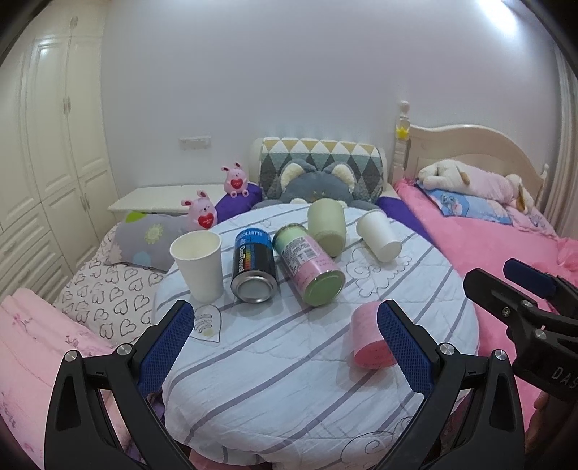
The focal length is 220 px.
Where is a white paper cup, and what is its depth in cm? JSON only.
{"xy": [207, 271], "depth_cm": 27.9}
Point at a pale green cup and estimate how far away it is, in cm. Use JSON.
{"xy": [326, 217], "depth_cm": 40.8}
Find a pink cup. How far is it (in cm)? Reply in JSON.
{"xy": [372, 353], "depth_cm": 20.2}
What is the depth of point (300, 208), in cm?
57.5
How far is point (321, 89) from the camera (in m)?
1.046
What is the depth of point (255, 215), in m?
0.544
